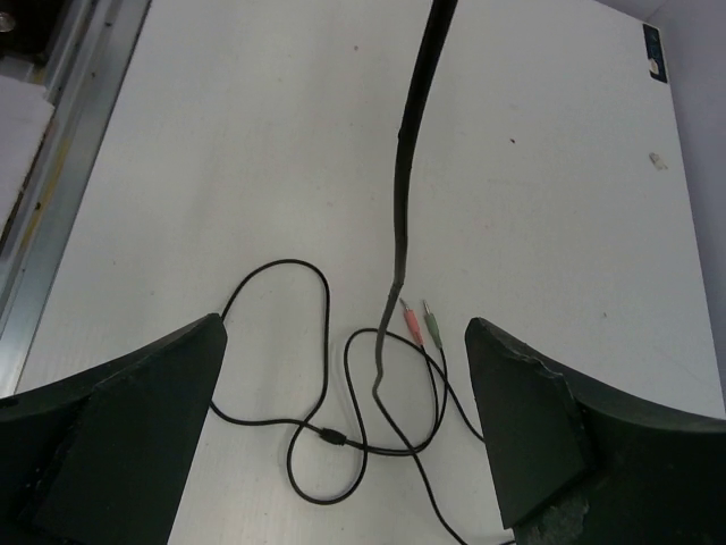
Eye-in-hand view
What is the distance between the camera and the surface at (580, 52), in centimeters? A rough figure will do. 62 cm.
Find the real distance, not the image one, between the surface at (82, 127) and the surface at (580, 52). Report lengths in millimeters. 632 mm.
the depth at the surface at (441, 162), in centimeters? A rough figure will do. 49 cm.
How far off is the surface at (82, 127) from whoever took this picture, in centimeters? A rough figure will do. 38 cm.
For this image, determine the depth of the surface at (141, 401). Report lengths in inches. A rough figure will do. 4 in.
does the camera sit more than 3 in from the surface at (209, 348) Yes.
